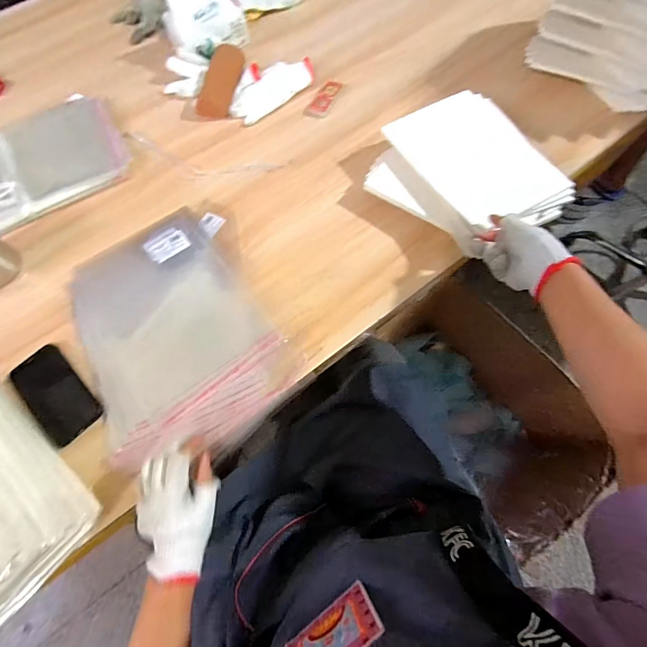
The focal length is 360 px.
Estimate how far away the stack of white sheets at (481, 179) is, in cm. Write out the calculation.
Edges: (423, 107), (539, 226)
Actual size across the view ≈ 27.5 cm
Size in the image = √((539 − 423)² + (226 − 107)²) = 166 px
Distance = focal length × actual size / size in the image = 360 × 27.5 / 166 = 59.6 cm
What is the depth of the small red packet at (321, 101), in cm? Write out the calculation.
Edges: (338, 82), (312, 117)
Actual size across the view ≈ 8.8 cm
Size in the image = √((338 − 312)² + (117 − 82)²) = 44 px
Distance = focal length × actual size / size in the image = 360 × 8.8 / 44 = 72.0 cm
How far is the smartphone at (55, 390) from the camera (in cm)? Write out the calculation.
Edges: (26, 358), (82, 433)
Actual size across the view ≈ 13.6 cm
Size in the image = √((82 − 26)² + (433 − 358)²) = 94 px
Distance = focal length × actual size / size in the image = 360 × 13.6 / 94 = 52.1 cm
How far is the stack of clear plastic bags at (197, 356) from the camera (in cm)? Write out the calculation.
Edges: (113, 246), (225, 448)
Actual size across the view ≈ 35.8 cm
Size in the image = √((225 − 113)² + (448 − 246)²) = 231 px
Distance = focal length × actual size / size in the image = 360 × 35.8 / 231 = 55.8 cm
